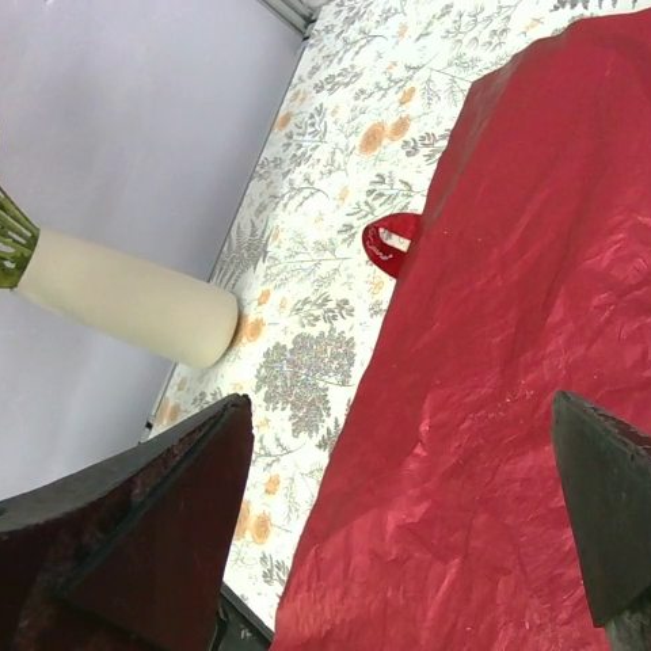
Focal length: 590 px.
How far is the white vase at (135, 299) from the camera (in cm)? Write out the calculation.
Real size: about 21.0 cm
Endpoints: (31, 258), (233, 338)
Apparent size = sqrt((233 - 31)^2 + (338 - 258)^2) = 217 px
Distance from the camera = focal length * real size / apparent size = 590 * 21.0 / 217 = 57.1 cm
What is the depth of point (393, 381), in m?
0.47
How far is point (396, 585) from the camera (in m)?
0.40
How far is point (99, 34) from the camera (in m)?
0.73
